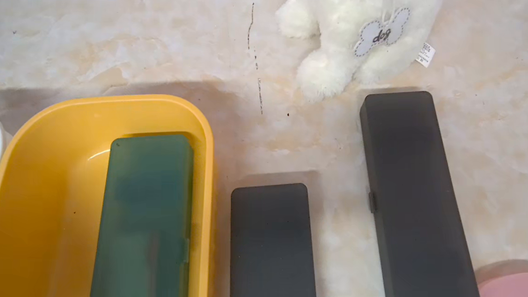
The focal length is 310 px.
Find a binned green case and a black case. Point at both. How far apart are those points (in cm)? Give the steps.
Binned green case: at (141, 263), depth ≈ 25.1 cm
Black case: at (431, 288), depth ≈ 24.6 cm
Offset across the image ≈ 23.2 cm
Depth offset = 25.1 - 24.6 = 0.5 cm
Distance = √(offset across the image² + depth offset²) = √(23.2² + 0.5²) = 23.2 cm
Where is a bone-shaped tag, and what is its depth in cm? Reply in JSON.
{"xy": [378, 32], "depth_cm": 26.1}
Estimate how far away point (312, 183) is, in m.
0.306
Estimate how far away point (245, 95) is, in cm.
34.1
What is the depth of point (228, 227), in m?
0.289
